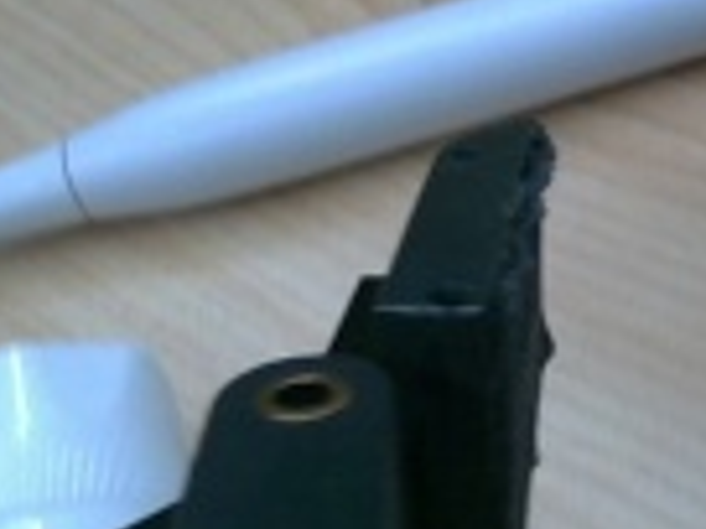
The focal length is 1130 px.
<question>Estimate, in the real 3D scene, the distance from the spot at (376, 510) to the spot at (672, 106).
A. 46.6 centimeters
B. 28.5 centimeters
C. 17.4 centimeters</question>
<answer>C. 17.4 centimeters</answer>
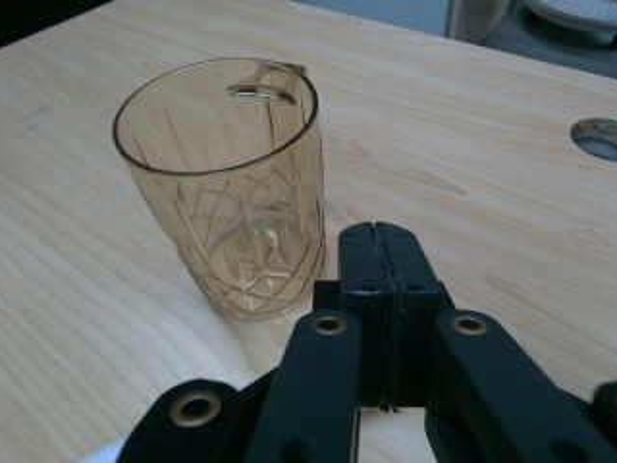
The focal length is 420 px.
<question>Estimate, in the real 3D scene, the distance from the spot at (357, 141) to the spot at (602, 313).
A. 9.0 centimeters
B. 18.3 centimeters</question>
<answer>B. 18.3 centimeters</answer>
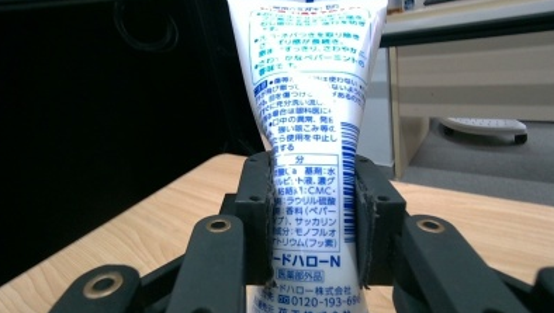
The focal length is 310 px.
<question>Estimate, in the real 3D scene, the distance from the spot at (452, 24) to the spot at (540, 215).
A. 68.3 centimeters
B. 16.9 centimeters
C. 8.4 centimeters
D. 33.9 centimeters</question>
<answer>A. 68.3 centimeters</answer>
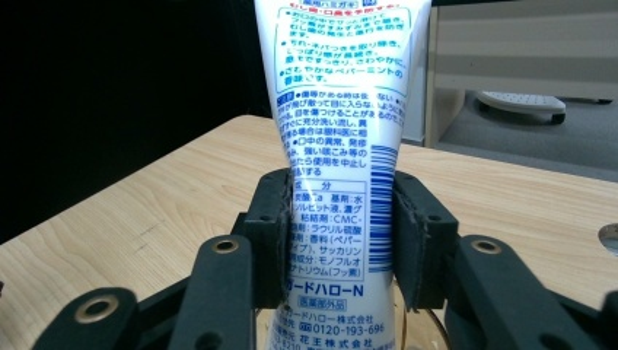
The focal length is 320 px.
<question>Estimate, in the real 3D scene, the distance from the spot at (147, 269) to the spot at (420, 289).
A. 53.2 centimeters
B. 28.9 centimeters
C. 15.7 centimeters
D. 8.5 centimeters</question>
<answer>B. 28.9 centimeters</answer>
